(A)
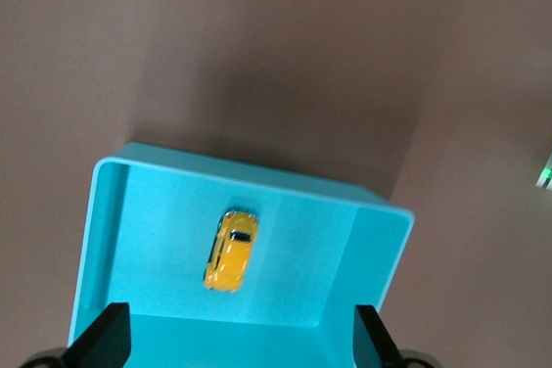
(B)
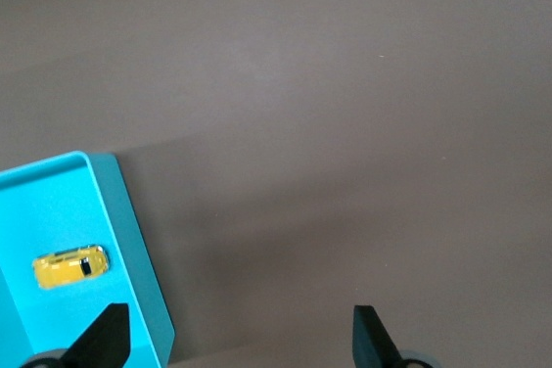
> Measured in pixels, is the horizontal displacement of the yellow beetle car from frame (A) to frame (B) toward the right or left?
Left
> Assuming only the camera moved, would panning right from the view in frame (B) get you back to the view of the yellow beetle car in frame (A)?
No
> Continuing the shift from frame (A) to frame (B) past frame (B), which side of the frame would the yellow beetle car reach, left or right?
Left
